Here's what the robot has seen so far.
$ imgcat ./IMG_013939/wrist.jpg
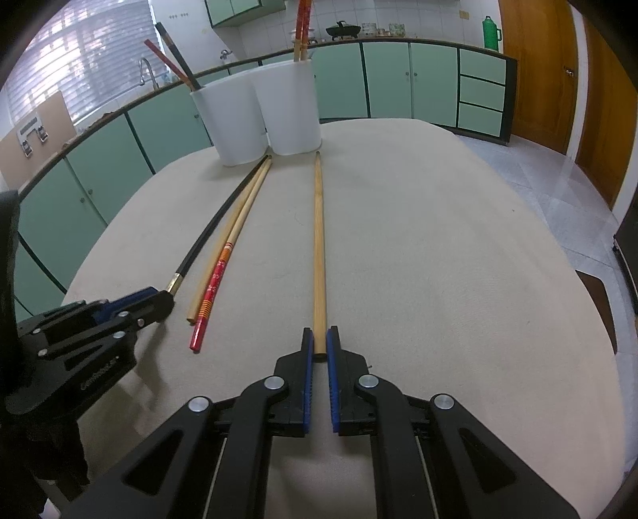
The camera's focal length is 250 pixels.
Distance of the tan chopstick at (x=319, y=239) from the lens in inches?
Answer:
About 6.5 inches from the camera.
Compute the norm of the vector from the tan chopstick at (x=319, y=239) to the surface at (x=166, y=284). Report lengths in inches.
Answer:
Roughly 4.9 inches in a straight line.
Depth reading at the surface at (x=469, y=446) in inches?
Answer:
It's roughly 1.8 inches from the lens.
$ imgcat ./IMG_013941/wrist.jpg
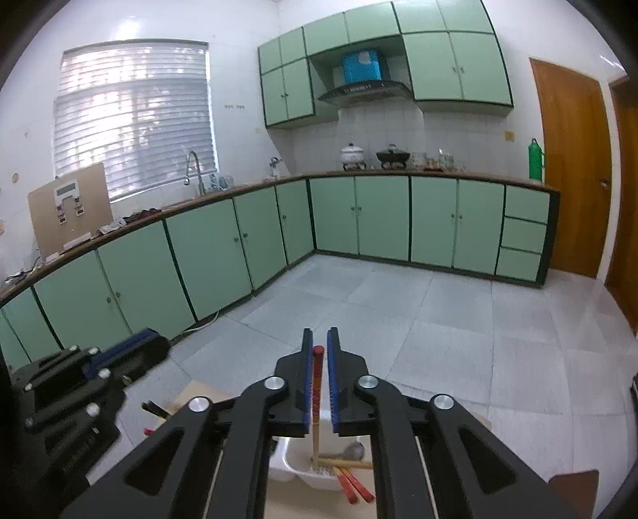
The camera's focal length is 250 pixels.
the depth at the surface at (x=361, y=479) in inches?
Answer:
Estimated at 9.5 inches.
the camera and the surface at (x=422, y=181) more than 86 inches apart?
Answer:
no
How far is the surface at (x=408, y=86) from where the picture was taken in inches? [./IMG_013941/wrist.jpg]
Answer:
Approximately 66.5 inches.
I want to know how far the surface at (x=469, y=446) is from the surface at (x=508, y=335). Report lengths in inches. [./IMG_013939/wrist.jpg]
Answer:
That's roughly 3.2 inches.
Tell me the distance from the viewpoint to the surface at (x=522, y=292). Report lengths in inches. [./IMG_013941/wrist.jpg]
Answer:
Roughly 53.7 inches from the viewpoint.
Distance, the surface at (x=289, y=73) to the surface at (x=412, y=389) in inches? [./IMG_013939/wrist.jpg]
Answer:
About 11.3 inches, straight-line.
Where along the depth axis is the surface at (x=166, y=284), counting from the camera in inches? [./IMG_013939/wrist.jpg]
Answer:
Roughly 6.5 inches from the viewpoint.
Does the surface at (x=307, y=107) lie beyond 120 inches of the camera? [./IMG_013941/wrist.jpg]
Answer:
no
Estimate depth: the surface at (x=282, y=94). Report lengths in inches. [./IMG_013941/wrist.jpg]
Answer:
It's about 77.6 inches away.
